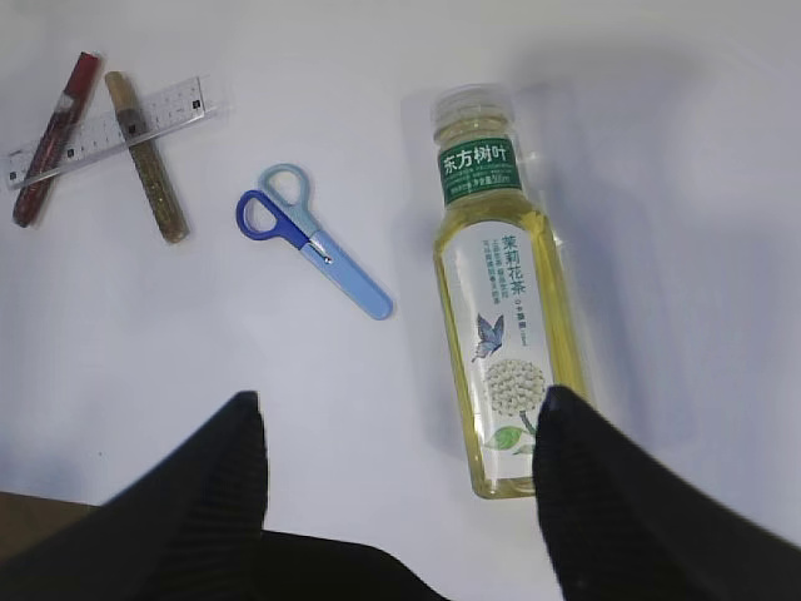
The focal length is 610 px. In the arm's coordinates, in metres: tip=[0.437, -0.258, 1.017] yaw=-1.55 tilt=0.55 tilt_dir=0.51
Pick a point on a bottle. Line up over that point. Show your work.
Bottle: at (513, 344)
Where the gripper would land: (492, 349)
Offset right in the image ≈ 0.010 m
Offset up in the image ≈ 0.003 m
Image right, in the arm's axes = (cos(yaw), sin(yaw)) = (cos(-1.55), sin(-1.55)) = (0.021, -1.000)
Image up, in the arm's axes = (-sin(yaw), cos(yaw)) = (1.000, 0.021)
Move = offset right × image right + offset up × image up = 0.010 × (0.021, -1.000) + 0.003 × (1.000, 0.021) = (0.003, -0.010) m
Goal = tip + move = (0.437, -0.258) + (0.003, -0.010) = (0.440, -0.268) m
Length of the move = √(0.003² + (-0.010)²) = 0.010 m
Lined up before the move (within 0.02 m)? 0.010 < 0.02, so yes
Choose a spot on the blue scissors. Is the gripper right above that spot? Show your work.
Blue scissors: at (295, 226)
Where the gripper would land: (492, 349)
Offset right in the image ≈ -0.128 m
Offset up in the image ≈ 0.072 m
Image right, in the arm's axes = (cos(yaw), sin(yaw)) = (cos(-1.55), sin(-1.55)) = (0.021, -1.000)
Image up, in the arm's axes = (-sin(yaw), cos(yaw)) = (1.000, 0.021)
Move = offset right × image right + offset up × image up = -0.128 × (0.021, -1.000) + 0.072 × (1.000, 0.021) = (0.069, 0.130) m
Goal = tip + move = (0.437, -0.258) + (0.069, 0.130) = (0.506, -0.128) m
Length of the move = √(0.069² + 0.130²) = 0.147 m
Lined up (within 0.02 m)? 0.147 ≥ 0.02, so no
